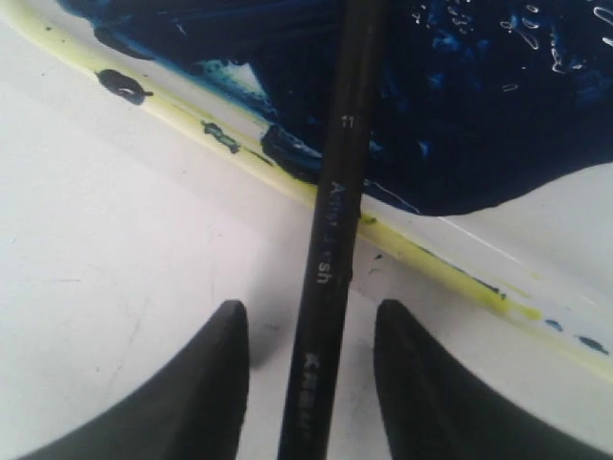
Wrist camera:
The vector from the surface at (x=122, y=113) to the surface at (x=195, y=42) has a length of 3.2 centimeters.
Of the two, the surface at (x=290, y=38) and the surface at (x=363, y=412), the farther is the surface at (x=290, y=38).
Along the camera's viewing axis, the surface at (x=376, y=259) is 13.5 centimeters out.
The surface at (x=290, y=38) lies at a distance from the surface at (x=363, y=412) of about 11.2 centimeters.
